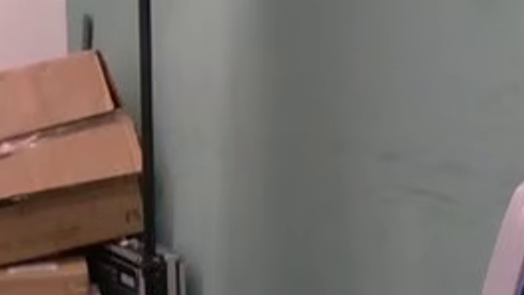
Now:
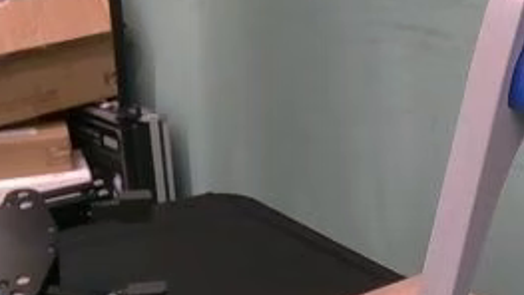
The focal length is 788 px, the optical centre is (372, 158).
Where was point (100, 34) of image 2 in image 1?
[126, 176]
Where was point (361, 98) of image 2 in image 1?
[375, 254]
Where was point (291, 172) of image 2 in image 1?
out of view
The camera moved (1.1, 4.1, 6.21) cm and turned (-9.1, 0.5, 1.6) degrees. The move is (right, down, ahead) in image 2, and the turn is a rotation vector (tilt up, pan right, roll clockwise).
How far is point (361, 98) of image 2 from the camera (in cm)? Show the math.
In image 1: (375, 254)
Lens distortion: small
Corrected for the turn = (375, 254) rotated by (9.1, -0.5, -1.6) degrees = (369, 128)
Shift in y = 128 - 98 = 30 px
Pixels from centre = 128 - 158 = -30 px
Depth = (focal length * move down - pixels from centre * move ahead) / shift = (788 * 4.1 - (-30) * 6.21) / 30 = (3230.8 - (-186.3)) / 30 = 3417.1 / 30 = 113.9 cm
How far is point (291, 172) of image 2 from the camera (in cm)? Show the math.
In image 1: out of view, so can't triangulate
Depth ~ 134.5 cm
